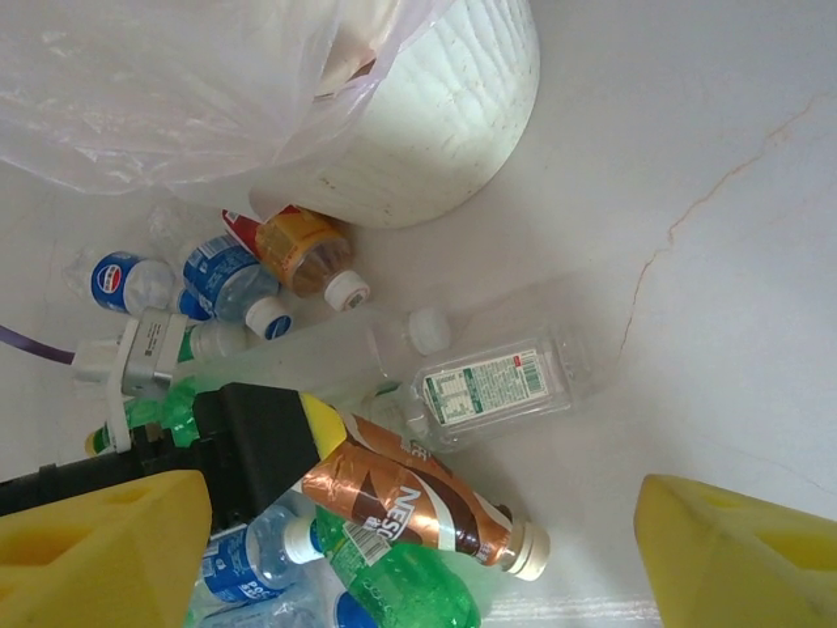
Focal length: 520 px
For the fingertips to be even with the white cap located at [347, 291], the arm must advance 26.5 cm.
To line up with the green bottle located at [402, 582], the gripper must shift left.
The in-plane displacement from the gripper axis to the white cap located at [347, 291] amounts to 5.3 cm to the left and 7.8 cm down.
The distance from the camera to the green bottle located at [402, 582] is 33.0 cm.
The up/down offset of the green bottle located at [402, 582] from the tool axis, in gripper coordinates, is 23.1 cm down.
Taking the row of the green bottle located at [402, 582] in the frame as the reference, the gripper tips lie above it.
